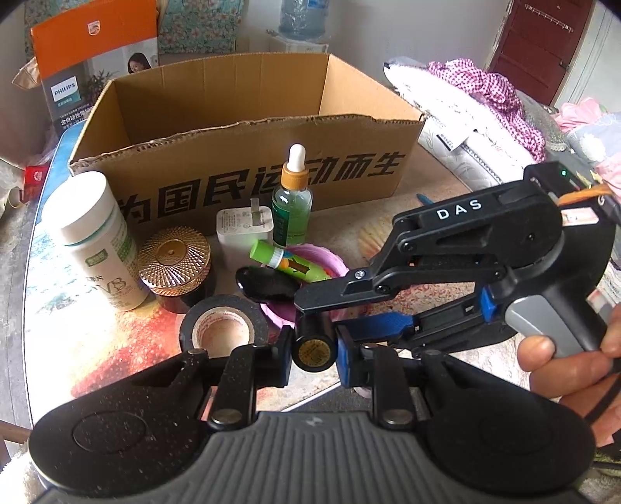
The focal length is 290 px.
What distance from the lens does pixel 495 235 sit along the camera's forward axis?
0.11m

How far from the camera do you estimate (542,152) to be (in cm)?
39.0

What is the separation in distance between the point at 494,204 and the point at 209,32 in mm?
1769

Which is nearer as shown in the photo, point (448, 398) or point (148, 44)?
point (448, 398)

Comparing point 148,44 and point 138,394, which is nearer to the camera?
point 138,394

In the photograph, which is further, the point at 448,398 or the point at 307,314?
the point at 307,314

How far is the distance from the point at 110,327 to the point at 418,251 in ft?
0.77

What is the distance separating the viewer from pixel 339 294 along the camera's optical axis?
5.82 inches

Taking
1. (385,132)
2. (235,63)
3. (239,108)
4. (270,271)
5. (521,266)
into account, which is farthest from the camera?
(239,108)

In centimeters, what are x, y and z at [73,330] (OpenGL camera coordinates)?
(-21.0, -5.7, -18.6)

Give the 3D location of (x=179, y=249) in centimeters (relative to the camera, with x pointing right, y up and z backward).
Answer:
(-9.8, 1.2, -19.7)

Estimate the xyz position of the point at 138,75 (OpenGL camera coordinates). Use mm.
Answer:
(-222, 242, -260)

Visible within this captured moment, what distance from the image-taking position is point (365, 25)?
1.44 meters

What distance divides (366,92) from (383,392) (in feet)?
1.13

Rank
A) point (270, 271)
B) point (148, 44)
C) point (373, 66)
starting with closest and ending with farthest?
1. point (270, 271)
2. point (148, 44)
3. point (373, 66)

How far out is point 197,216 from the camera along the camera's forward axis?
0.770 feet

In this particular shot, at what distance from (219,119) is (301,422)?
42.0 centimetres

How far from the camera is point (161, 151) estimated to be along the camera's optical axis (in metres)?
0.17

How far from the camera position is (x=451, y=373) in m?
0.08

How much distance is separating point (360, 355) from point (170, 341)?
16.4 cm

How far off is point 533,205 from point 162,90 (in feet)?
1.34

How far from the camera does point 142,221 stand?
8.21 inches

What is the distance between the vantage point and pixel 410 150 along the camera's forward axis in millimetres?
272
